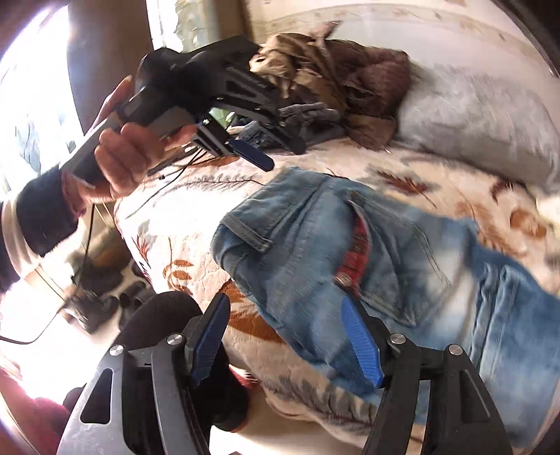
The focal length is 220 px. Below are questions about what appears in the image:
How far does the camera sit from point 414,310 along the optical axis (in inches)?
5.94

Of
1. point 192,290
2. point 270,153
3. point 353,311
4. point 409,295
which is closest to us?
point 353,311

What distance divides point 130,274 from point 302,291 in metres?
1.045

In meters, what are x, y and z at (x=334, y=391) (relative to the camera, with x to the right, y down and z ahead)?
(0.045, 0.133, 0.151)

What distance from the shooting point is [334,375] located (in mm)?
147

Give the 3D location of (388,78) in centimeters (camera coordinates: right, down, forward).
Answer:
(27.6, -42.6, 39.6)

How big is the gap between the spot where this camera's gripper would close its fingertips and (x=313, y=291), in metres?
0.033

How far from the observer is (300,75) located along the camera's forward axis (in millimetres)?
435

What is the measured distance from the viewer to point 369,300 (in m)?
0.147

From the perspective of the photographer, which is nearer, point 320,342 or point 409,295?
point 320,342

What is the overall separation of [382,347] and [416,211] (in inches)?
8.04

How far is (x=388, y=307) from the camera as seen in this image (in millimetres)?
147

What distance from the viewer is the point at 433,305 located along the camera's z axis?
152mm

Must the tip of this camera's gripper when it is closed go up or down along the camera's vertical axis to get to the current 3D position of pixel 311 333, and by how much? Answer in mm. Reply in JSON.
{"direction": "down", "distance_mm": 31}

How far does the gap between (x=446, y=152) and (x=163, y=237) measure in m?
0.659

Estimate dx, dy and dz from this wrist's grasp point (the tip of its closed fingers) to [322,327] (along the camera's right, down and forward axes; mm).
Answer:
(26, 25, 11)

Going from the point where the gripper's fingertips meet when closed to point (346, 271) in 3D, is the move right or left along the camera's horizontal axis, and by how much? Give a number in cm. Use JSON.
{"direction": "right", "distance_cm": 4.7}

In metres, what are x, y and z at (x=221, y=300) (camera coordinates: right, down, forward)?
(-0.034, 0.033, 0.110)

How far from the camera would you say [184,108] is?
147 mm

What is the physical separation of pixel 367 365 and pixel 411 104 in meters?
0.615

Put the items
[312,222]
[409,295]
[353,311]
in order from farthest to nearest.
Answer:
1. [312,222]
2. [409,295]
3. [353,311]

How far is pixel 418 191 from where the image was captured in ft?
1.034

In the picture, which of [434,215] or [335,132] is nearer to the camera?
[434,215]

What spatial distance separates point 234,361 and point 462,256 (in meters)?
0.282

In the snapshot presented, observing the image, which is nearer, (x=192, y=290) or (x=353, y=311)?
(x=353, y=311)

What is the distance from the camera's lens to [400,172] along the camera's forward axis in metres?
0.368

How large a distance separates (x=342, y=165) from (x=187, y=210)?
303 mm
